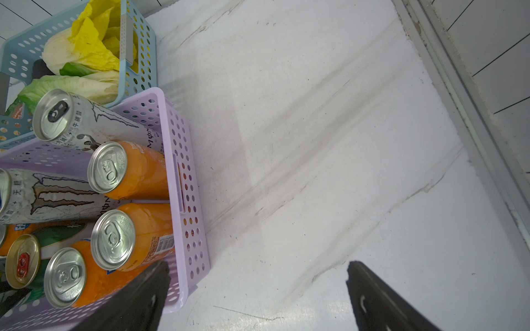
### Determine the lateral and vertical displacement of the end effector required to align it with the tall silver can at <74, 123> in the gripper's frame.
19.1 cm left and 3.9 cm up should do it.

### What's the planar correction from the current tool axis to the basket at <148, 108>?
The in-plane displacement from the gripper axis to the basket at <148, 108> amounts to 16.7 cm left and 3.6 cm up.

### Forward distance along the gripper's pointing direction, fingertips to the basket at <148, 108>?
Around 21.8 cm to go.

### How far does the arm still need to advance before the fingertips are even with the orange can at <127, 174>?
11.1 cm.

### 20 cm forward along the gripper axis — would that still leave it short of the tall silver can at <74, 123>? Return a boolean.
false

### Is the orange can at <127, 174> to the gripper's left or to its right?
Looks like left.

